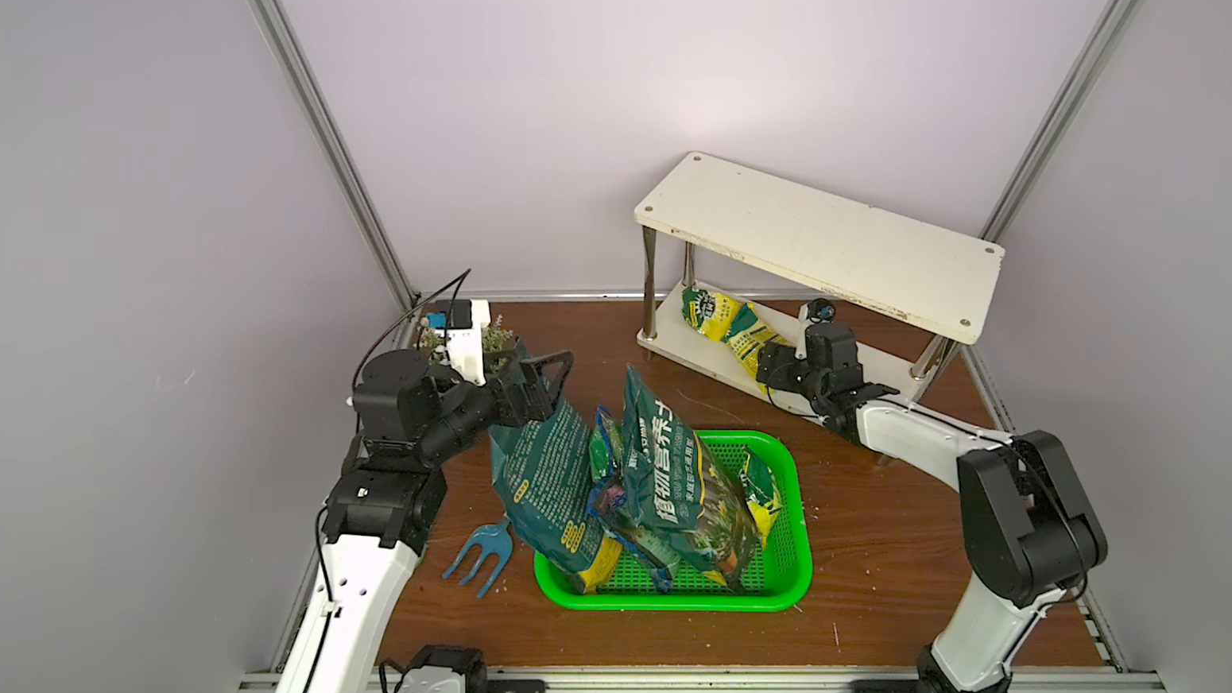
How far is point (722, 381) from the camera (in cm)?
103.3
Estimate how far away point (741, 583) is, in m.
0.838
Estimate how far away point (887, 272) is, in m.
0.782
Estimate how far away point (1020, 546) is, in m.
0.487
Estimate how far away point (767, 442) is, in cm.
89.9
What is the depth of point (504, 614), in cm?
83.3
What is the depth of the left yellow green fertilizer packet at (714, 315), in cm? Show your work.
Edge pixels: (680, 305), (748, 325)
True size ≈ 12.9 cm
Size in the image = √((748 - 680)² + (325 - 305)²) = 71 px
Focal length ≈ 580 px
Depth = focal length · true size / size in the image = 580 · 12.9 / 71 = 105.4 cm
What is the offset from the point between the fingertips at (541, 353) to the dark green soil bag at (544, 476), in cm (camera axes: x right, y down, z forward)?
-0.2, 15.6, 3.2
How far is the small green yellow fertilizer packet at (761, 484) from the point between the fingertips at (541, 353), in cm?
38.2
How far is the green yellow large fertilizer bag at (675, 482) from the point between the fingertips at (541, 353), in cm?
23.2
